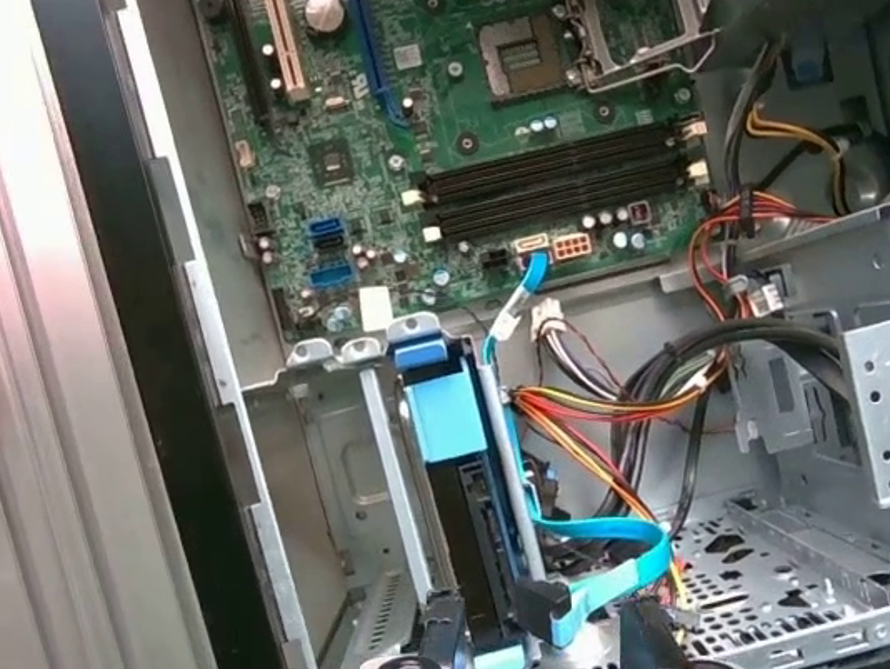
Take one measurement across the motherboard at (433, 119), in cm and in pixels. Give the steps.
Physical size ~ 23.1 cm
Edge pixels: (236, 163), (676, 67)
Apparent size = sqrt((676 - 236)**2 + (163 - 67)**2) = 450 px
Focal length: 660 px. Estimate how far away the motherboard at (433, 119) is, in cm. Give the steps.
Depth = focal length * physical size / apparent size = 660 * 23.1 / 450 = 33.9 cm
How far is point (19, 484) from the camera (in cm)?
36.5
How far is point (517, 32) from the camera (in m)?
0.34
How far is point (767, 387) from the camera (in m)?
0.32
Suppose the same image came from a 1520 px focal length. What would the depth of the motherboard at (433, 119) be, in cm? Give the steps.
Depth = focal length * physical size / apparent size = 1520 * 23.1 / 450 = 78.0 cm
